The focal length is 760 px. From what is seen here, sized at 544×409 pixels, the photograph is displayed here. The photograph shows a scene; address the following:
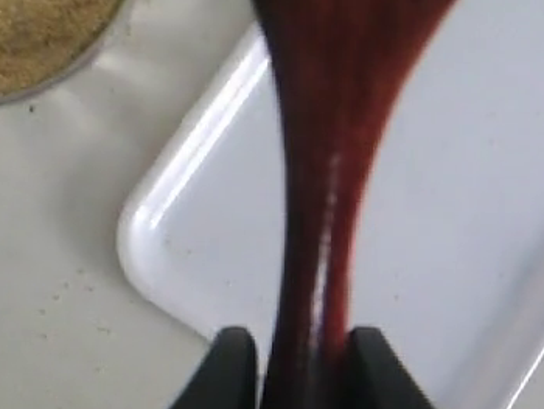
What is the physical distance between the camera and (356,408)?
0.312 feet

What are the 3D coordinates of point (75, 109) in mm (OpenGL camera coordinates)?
(-83, 40, -328)

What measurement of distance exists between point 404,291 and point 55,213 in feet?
0.518

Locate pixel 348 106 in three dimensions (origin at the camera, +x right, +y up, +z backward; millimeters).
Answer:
(9, 12, -91)

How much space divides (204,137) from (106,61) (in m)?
0.053

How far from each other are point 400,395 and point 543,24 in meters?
0.306

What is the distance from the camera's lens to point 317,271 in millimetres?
99

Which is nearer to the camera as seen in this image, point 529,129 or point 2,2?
point 2,2

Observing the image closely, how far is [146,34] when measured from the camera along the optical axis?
33.2cm

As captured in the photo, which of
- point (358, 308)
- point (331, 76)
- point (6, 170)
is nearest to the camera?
point (331, 76)

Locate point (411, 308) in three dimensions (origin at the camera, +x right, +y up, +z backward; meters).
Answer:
(0.064, -0.048, -0.351)

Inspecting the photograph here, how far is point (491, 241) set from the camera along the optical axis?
0.356 m

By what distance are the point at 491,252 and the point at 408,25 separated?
0.932 ft

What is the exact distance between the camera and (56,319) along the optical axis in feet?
1.081

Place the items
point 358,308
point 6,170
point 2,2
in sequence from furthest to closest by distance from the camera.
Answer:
1. point 358,308
2. point 6,170
3. point 2,2

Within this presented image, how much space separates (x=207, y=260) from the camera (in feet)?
1.106

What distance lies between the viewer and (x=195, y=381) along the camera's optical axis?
98mm

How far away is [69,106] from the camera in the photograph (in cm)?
32.8

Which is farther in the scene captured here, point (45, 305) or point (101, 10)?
point (45, 305)

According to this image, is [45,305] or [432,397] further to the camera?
[432,397]

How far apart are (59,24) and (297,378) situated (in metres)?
0.223

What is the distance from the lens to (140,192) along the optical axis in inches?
12.74

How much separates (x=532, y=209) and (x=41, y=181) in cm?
22.2
